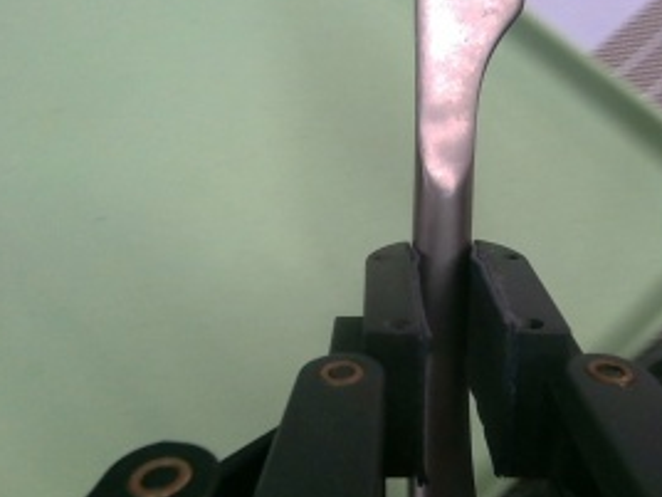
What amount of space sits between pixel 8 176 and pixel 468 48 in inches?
7.72

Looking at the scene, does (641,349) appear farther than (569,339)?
Yes

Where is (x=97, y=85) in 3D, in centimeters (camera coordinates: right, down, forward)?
(-9.2, -6.5, 22.5)

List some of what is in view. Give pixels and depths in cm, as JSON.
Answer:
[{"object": "flat metal handle", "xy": [448, 159], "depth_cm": 9.6}]

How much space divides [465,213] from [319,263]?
0.093m

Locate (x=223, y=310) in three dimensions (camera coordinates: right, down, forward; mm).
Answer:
(-36, 21, 188)

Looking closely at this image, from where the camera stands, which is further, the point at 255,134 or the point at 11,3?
the point at 11,3

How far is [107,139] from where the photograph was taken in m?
0.217

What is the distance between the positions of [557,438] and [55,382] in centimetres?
17.7

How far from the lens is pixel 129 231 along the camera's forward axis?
0.204 metres

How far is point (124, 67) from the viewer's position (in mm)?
225

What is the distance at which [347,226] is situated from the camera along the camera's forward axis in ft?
0.611

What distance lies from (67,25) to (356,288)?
0.552 ft

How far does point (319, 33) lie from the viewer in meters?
0.209

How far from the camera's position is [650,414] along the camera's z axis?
58 mm

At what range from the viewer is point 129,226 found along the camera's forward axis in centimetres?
20.5

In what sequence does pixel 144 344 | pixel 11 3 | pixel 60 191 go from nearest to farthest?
pixel 144 344, pixel 60 191, pixel 11 3

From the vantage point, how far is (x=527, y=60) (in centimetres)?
18.5
